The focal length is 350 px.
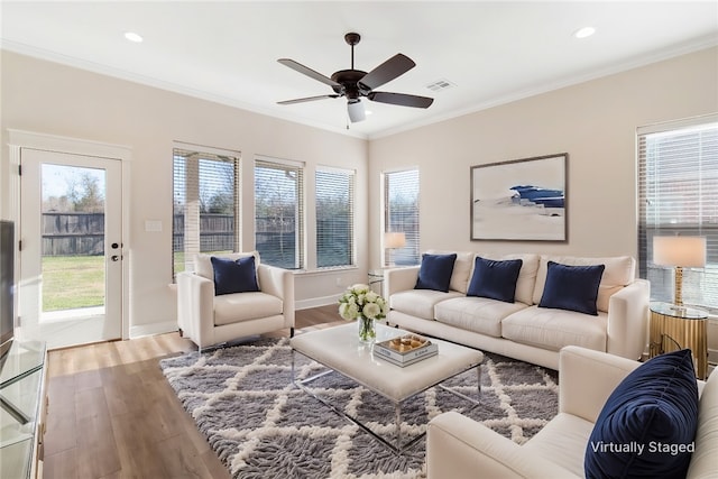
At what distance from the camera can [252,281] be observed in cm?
380

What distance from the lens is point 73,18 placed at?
8.76 feet

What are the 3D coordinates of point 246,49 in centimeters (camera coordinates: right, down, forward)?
(-100, -168, 308)

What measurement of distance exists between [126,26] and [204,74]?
88 cm

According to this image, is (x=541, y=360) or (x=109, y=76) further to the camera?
(x=109, y=76)

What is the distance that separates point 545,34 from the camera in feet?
9.19

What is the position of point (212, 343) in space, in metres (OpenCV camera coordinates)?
(-1.32, 0.94, 3.14)

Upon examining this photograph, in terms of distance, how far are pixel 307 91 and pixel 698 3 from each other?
10.9ft

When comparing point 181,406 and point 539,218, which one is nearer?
point 181,406

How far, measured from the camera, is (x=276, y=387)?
2.54 meters

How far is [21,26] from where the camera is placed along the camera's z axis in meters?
2.78

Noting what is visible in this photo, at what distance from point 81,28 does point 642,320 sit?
5040 mm

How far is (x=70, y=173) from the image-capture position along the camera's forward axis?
3369mm

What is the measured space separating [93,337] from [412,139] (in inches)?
179

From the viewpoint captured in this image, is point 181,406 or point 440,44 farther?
point 440,44

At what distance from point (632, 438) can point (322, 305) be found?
4692 millimetres

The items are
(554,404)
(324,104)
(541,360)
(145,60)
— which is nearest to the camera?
(554,404)

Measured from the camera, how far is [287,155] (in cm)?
488

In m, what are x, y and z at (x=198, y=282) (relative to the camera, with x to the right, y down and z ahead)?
(-1.45, 0.38, 3.14)

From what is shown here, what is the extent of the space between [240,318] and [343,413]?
1572mm

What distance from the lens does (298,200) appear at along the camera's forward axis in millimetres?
5156

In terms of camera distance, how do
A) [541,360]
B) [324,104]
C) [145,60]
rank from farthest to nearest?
[324,104] → [145,60] → [541,360]

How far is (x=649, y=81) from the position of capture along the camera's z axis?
10.3 ft
